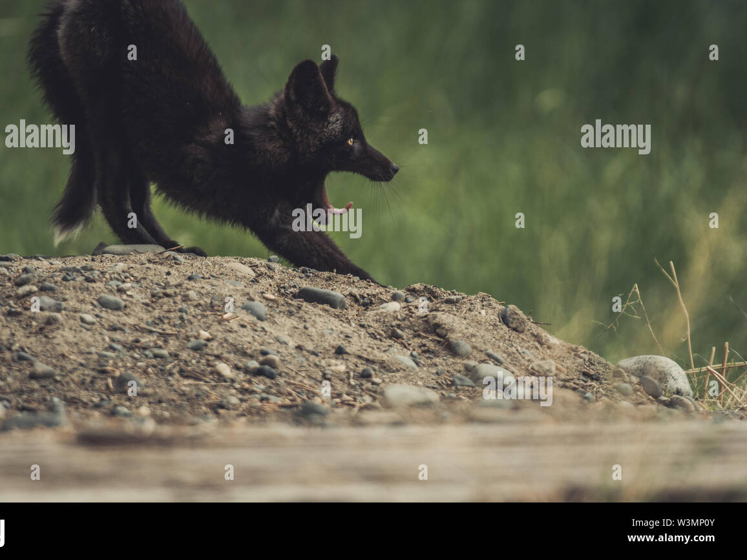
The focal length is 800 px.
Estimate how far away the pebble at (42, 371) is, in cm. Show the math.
Opposite edges: (28, 373), (56, 373)
Actual span ≈ 11.1 cm
Span in pixels = 56 - 28 = 28 px
Depth = focal length · actual span / span in pixels = 800 · 11.1 / 28 = 317.1 cm
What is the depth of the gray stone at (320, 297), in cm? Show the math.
Opposite edges: (297, 291), (345, 302)
Actual span ≈ 26.7 cm
Span in pixels = √((345 - 297)² + (302 - 291)²) = 49 px
Depth = focal length · actual span / span in pixels = 800 · 26.7 / 49 = 435.9 cm
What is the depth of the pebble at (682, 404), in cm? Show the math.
Opposite edges: (668, 401), (696, 409)
Actual span ≈ 14.5 cm
Span in pixels = √((696 - 668)² + (409 - 401)²) = 29 px
Depth = focal length · actual span / span in pixels = 800 · 14.5 / 29 = 400.0 cm
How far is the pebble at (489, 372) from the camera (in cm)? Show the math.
Opposite edges: (472, 380), (508, 369)
Actual span ≈ 18.0 cm
Span in pixels = √((508 - 472)² + (380 - 369)²) = 38 px
Depth = focal length · actual span / span in pixels = 800 · 18.0 / 38 = 378.9 cm
